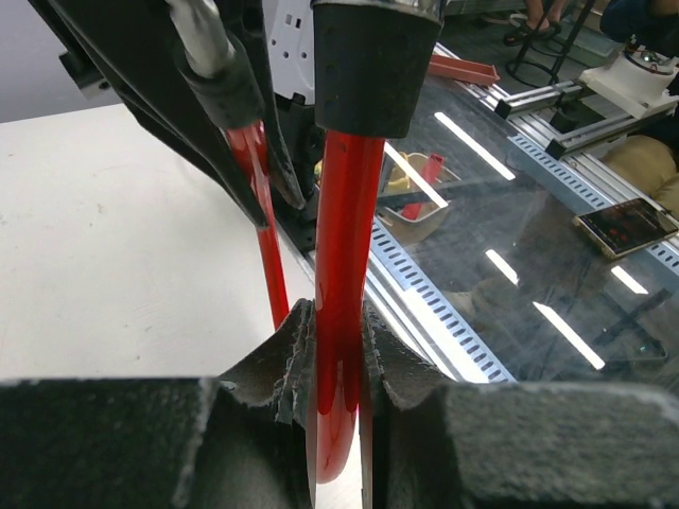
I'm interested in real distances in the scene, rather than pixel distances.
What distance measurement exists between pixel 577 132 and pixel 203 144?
75.9 centimetres

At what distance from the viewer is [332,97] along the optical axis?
0.255 feet

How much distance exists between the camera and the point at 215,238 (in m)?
0.474

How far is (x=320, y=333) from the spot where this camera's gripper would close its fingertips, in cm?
4.1

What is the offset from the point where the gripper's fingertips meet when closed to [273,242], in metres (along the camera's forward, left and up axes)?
(0.047, 0.031, 0.026)

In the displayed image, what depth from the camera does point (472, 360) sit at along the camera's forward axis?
432mm

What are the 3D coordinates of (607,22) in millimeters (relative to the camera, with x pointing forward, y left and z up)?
(836, -543, 479)

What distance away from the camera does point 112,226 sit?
0.461 m

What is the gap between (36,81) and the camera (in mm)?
561

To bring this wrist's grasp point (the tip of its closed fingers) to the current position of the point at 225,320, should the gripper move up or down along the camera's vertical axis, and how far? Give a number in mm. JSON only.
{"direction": "down", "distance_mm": 43}

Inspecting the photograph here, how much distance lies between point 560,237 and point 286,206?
0.382 m

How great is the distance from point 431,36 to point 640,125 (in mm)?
977

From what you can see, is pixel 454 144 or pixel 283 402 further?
pixel 454 144

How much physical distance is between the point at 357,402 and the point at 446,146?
61.7cm

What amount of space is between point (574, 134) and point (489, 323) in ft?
1.484

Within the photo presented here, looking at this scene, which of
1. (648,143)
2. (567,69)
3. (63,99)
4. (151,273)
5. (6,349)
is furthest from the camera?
(567,69)

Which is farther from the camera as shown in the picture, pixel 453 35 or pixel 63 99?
pixel 453 35

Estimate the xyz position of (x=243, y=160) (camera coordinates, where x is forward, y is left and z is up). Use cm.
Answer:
(16.0, 3.7, 3.8)

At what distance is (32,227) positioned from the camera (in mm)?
442

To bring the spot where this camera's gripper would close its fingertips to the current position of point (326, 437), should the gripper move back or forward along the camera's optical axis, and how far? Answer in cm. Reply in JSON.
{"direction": "back", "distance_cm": 2.7}

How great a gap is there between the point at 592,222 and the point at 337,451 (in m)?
0.600

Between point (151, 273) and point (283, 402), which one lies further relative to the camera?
point (151, 273)

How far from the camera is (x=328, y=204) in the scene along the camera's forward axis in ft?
0.300

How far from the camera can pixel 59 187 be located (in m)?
0.484

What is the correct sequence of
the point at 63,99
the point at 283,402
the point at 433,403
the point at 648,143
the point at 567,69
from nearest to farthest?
the point at 433,403
the point at 283,402
the point at 63,99
the point at 648,143
the point at 567,69

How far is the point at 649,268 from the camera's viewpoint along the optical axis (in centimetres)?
57.1

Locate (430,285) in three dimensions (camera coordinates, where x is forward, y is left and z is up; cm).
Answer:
(48.4, -10.5, -3.1)
